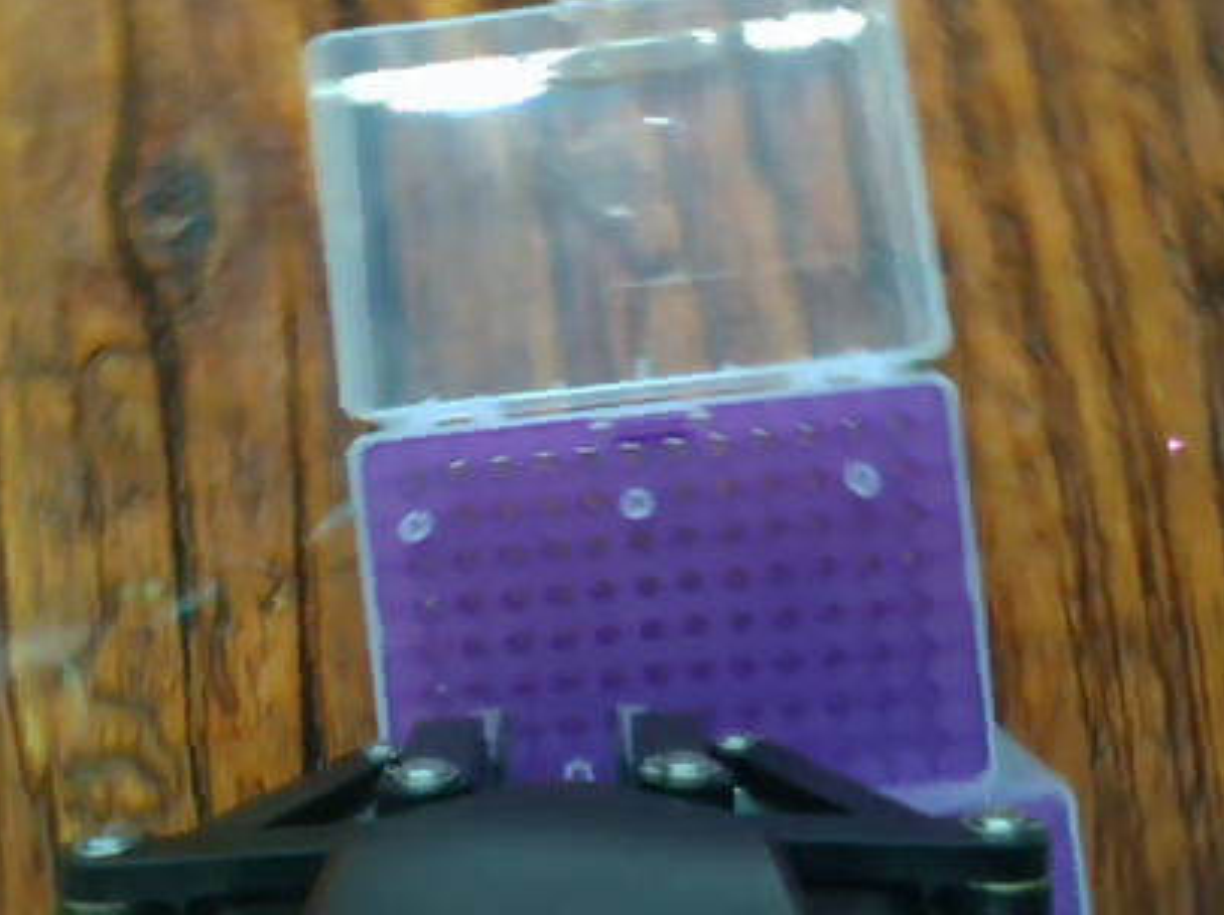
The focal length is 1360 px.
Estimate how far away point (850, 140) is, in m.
0.31
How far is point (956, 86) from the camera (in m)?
0.31
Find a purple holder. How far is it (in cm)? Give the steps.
Location: (702, 557)
Opposite edges: (372, 638), (976, 578)
Span in pixels = √((976 - 372)² + (638 - 578)²) = 607 px
Actual span ≈ 12.0 cm
Distance = focal length × actual span / span in pixels = 1360 × 12.0 / 607 = 26.9 cm
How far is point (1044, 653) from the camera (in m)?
0.31
